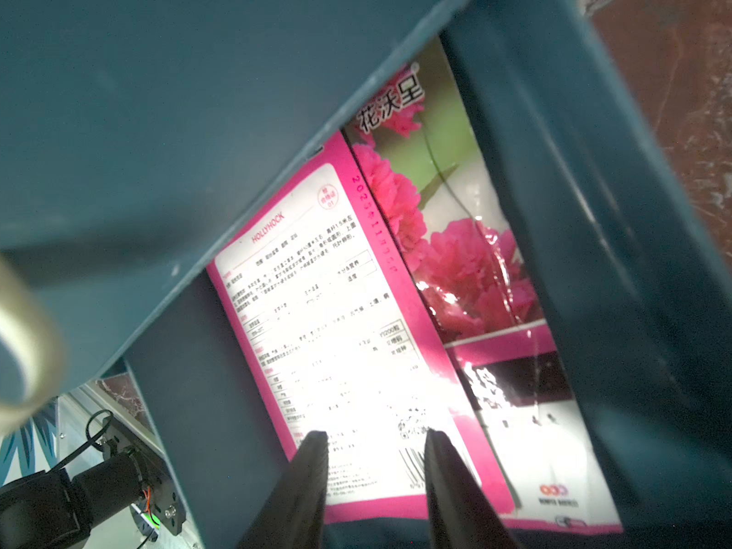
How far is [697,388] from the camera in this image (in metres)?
0.09

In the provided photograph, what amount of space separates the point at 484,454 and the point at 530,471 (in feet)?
0.05

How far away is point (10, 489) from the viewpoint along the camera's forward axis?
13.03 inches

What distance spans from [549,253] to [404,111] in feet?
0.23

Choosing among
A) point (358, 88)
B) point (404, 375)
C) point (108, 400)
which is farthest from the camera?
point (108, 400)

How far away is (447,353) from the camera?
0.12 meters

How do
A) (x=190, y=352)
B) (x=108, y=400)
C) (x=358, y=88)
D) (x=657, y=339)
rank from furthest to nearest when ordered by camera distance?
(x=108, y=400) → (x=190, y=352) → (x=657, y=339) → (x=358, y=88)

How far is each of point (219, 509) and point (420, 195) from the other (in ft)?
0.51

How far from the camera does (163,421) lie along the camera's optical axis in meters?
0.14

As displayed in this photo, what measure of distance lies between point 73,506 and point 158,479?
7.9 cm

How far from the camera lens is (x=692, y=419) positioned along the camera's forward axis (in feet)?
0.30

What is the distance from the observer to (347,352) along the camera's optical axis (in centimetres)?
13.8

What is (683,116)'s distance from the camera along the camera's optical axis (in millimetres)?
139

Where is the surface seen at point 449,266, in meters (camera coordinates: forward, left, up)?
(0.115, -0.032, 0.003)

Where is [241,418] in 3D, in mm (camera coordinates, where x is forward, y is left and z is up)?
(162, 64, -69)

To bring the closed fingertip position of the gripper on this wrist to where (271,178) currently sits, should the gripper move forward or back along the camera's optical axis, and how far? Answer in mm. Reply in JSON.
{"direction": "back", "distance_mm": 33}

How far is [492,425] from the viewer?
119 millimetres

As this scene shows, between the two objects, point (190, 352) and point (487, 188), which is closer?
point (487, 188)

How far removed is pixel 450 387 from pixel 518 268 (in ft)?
0.17

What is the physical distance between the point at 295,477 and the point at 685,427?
0.12m

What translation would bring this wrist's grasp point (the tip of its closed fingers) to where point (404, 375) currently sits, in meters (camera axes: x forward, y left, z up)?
(0.033, -0.013, 0.010)

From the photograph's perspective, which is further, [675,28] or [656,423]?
[675,28]

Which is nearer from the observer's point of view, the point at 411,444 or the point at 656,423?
the point at 656,423

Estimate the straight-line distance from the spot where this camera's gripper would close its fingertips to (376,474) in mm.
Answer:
62

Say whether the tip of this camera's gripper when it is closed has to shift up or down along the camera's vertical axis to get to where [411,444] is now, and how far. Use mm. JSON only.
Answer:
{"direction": "down", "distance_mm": 19}

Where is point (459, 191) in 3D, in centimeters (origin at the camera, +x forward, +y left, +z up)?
(10.9, -3.4, 2.8)

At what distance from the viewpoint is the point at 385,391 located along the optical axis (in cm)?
13.4
